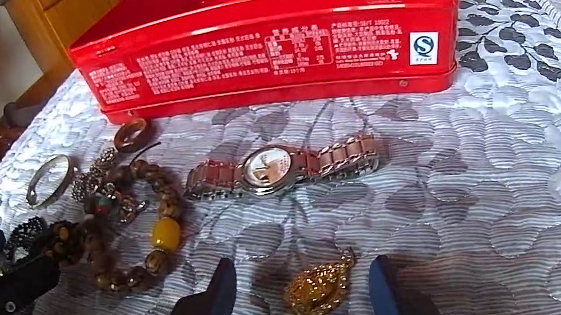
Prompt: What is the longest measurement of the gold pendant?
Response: The maximum extent of the gold pendant is roughly 27 millimetres.

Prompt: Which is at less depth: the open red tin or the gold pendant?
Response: Weighing the open red tin against the gold pendant for camera distance, the nearer is the gold pendant.

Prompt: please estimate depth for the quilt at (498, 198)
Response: The z-distance from the camera to the quilt is 137 millimetres.

